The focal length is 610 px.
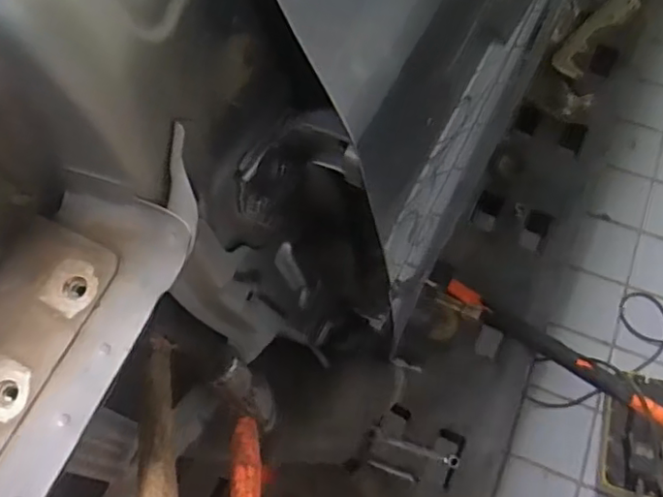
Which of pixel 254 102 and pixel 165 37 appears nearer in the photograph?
pixel 165 37

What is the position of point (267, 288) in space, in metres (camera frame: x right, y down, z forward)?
(-0.054, 0.034, 0.521)

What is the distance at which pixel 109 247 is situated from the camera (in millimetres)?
343

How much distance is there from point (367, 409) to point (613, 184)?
174.5 cm

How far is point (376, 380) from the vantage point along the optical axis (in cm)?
69.4

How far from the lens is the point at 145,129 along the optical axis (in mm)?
313

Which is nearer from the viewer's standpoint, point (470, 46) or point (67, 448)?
point (67, 448)

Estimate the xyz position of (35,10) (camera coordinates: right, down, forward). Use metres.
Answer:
(-0.128, -0.103, 0.265)

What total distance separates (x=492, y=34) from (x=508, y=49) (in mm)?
43

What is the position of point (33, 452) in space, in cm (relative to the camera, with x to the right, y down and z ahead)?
(-14.7, 10.1, 30.9)

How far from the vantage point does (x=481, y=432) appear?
1336mm

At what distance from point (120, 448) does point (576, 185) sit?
1.273 m

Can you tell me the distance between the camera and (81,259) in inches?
13.42

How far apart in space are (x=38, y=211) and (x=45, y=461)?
0.138 meters

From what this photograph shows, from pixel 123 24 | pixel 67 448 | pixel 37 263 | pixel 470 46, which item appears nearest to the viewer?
pixel 123 24

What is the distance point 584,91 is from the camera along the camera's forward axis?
63.18 inches

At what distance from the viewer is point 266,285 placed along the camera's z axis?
20.35 inches

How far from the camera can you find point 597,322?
1897 millimetres

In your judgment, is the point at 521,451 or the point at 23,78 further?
the point at 521,451

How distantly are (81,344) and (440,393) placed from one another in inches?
44.23

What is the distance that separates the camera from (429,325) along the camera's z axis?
1.361 metres

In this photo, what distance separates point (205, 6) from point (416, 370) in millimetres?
1146

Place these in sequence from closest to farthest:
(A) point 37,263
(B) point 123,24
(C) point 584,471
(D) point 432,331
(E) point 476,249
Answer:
1. (B) point 123,24
2. (A) point 37,263
3. (D) point 432,331
4. (E) point 476,249
5. (C) point 584,471
